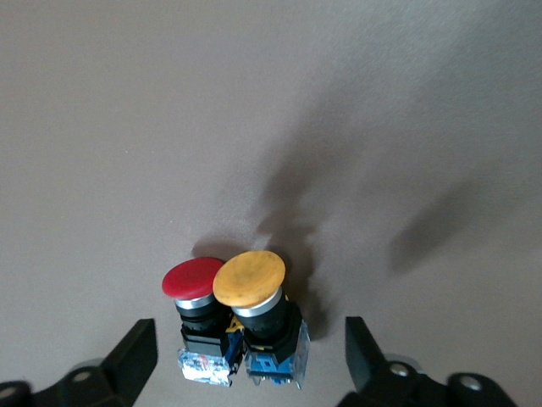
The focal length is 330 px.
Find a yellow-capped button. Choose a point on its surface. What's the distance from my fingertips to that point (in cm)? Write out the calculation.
Where the fingertips would meet: pixel (251, 324), depth ≈ 16.4 cm
Yellow-capped button: pixel (251, 275), depth ≈ 17.0 cm
Ahead = object depth - fingertip depth = 17.0 - 16.4 = 0.6 cm
Right of the fingertips ≈ -0.1 cm
Down from the fingertips ≈ -2.3 cm
Distance = √(ahead² + right² + down²) = √(0.6² + (-0.1)² + (-2.3)²) = 2.4 cm
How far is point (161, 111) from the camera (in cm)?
19.1
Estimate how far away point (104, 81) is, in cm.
19.6
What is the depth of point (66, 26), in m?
0.19
